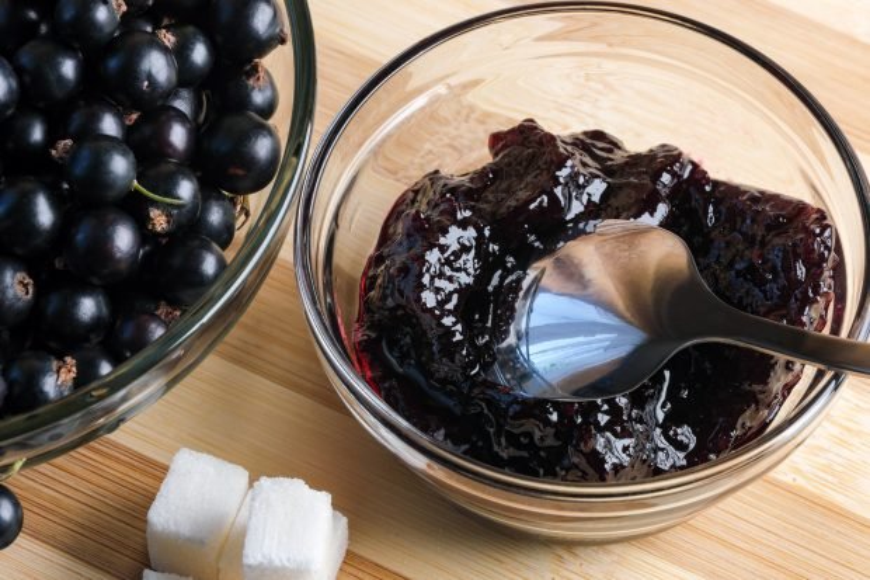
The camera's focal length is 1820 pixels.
Width-wise, the jelly-like jam at (531, 218) comes in at 79 mm.
The camera's distance to the metal spoon at (634, 319) comes out to 309 mm.
The width across the metal spoon at (634, 319) works out to 28 mm.
The blackcurrant berry at (239, 153) is roughly 14 mm across.
The distance separating the metal spoon at (634, 319) and the blackcurrant berry at (239, 153) is roughly 74 mm.
